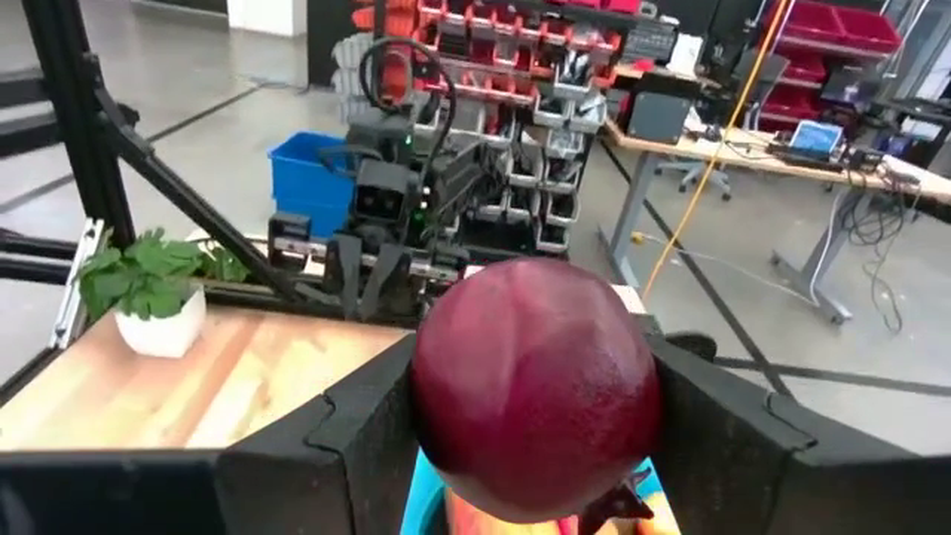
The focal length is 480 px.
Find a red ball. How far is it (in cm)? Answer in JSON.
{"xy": [532, 373], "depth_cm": 7.8}
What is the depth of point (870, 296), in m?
2.920
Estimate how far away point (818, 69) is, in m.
4.385
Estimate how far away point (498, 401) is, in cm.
7.7
